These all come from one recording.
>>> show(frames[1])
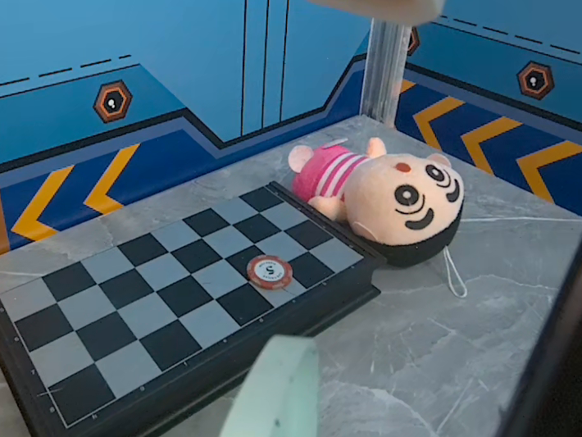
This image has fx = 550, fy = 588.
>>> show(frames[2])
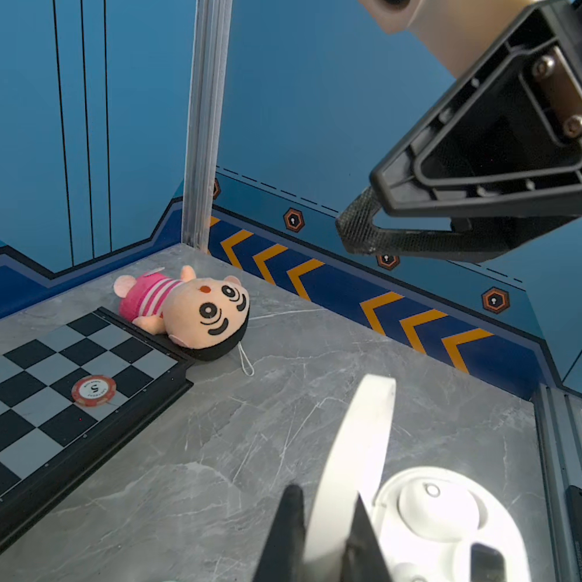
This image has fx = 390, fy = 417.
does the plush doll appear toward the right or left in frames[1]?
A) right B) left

A) right

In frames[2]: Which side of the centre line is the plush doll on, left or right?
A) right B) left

B) left

